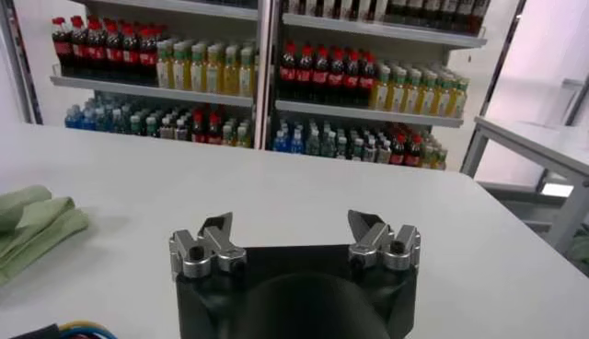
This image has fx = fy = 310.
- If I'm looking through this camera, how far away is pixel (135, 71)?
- ~134.0 centimeters
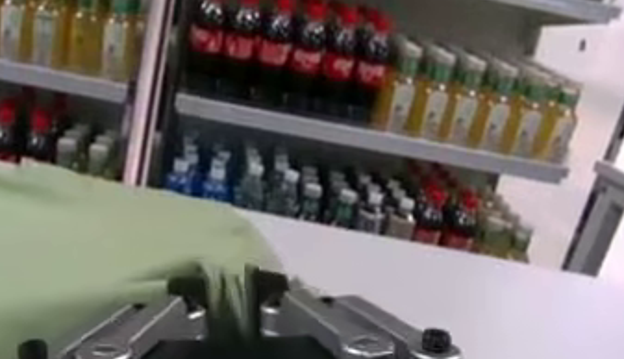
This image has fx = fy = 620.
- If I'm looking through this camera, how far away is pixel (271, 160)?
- ~147.3 centimeters
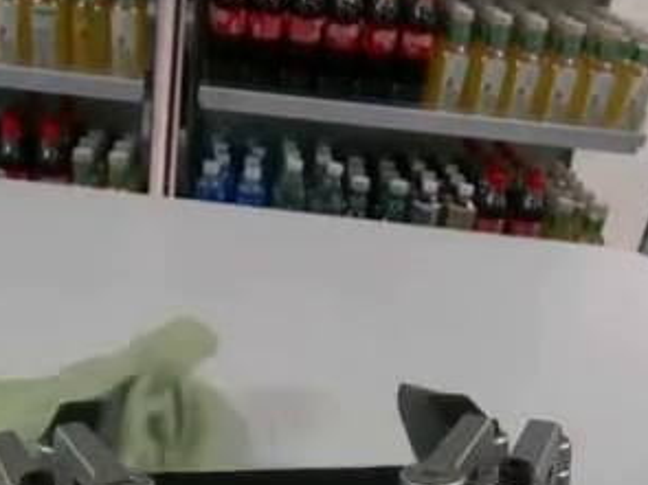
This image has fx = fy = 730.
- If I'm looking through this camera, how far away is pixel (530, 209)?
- ~150.7 centimeters
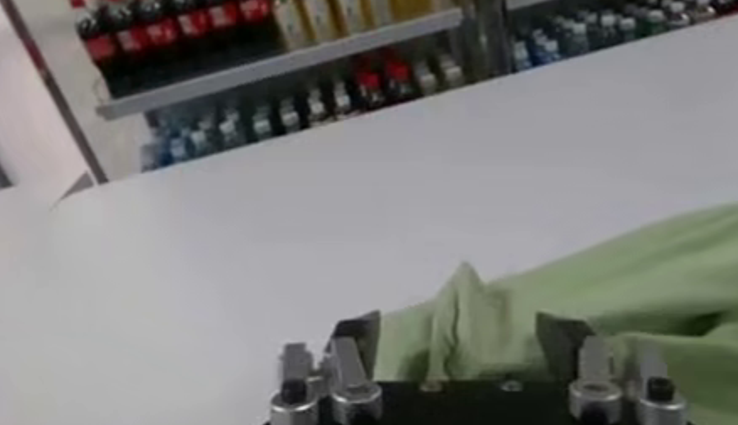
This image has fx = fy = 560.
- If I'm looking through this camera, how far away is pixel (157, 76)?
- ~134.0 centimeters
